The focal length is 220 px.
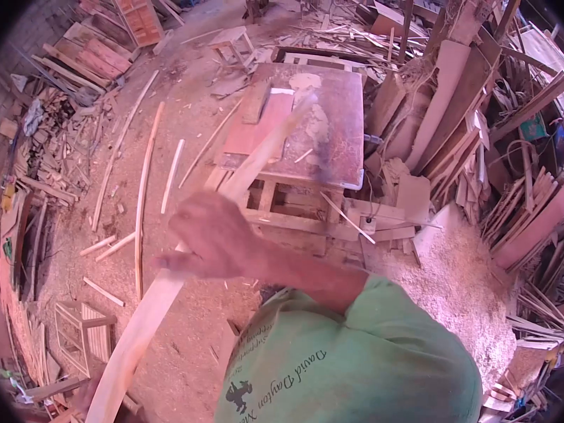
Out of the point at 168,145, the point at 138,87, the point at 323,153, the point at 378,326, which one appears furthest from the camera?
the point at 138,87

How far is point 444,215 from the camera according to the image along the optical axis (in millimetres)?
1329

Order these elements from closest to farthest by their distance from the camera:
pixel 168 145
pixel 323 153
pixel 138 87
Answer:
1. pixel 323 153
2. pixel 168 145
3. pixel 138 87

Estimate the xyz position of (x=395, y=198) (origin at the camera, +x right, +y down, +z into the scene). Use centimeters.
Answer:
(74.8, -9.0, 129.4)

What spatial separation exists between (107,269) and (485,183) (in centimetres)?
345.6

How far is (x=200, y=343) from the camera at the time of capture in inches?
52.59

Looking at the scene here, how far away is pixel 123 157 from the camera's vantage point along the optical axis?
176.9cm

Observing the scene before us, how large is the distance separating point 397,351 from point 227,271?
21.9cm

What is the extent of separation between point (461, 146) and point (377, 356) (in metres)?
1.244

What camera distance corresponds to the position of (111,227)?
1612 millimetres

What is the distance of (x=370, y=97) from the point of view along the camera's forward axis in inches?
65.14

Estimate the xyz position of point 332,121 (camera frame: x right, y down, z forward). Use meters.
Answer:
(0.210, -0.382, 0.844)

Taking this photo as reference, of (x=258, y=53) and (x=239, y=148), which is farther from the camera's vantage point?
(x=258, y=53)

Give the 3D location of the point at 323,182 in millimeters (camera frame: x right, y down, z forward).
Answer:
(156, -109, 800)

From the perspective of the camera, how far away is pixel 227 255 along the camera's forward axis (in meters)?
0.258

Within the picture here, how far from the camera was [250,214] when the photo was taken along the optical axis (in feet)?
2.791

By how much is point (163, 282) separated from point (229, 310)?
1333mm

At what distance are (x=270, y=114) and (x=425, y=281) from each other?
141.7cm

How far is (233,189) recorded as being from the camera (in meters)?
0.335

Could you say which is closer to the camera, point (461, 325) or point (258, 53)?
point (461, 325)

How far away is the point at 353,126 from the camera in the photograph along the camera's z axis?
825 mm

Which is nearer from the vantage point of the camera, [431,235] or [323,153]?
[323,153]

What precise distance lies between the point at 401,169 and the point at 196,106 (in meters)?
1.931
